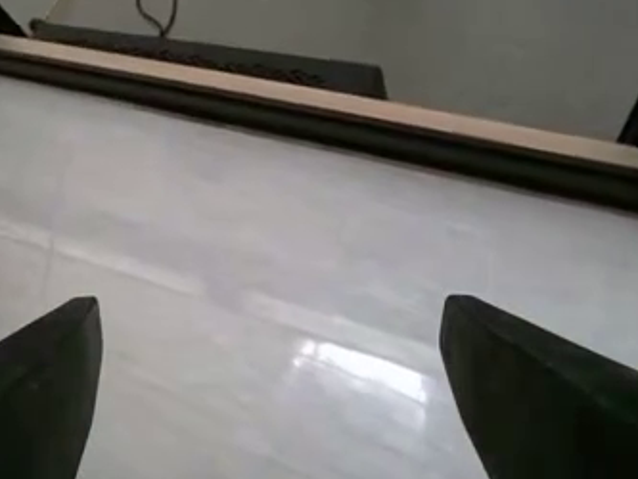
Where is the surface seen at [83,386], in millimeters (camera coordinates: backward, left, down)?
(-91, 36, 22)

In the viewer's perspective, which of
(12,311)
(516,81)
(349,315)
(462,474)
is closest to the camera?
(462,474)

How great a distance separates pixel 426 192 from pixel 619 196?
0.374 ft

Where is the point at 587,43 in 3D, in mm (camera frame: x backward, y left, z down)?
(-1445, -571, -428)

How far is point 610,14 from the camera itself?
146.0 cm

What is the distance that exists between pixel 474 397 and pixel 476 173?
0.355m

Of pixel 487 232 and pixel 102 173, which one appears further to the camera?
pixel 102 173

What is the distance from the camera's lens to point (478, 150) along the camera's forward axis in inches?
17.39

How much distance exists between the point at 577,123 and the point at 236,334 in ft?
3.767

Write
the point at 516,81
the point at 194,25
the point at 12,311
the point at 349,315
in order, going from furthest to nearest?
the point at 194,25 → the point at 516,81 → the point at 12,311 → the point at 349,315

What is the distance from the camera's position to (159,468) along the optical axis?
1.339 ft

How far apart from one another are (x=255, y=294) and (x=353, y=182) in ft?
0.350

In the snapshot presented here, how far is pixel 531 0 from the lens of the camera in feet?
4.972

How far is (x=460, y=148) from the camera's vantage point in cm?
44.5

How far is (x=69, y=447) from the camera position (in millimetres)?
86

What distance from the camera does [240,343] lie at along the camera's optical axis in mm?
431

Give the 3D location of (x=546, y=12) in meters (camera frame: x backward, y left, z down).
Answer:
(-1.496, -0.508, -0.517)

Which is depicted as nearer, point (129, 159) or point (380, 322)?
point (380, 322)

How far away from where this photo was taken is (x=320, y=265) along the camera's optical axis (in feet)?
1.447

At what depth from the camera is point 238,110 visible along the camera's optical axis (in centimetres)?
49.0

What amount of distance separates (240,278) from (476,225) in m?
0.164

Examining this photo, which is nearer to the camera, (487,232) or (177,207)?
(487,232)

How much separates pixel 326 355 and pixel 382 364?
0.117ft
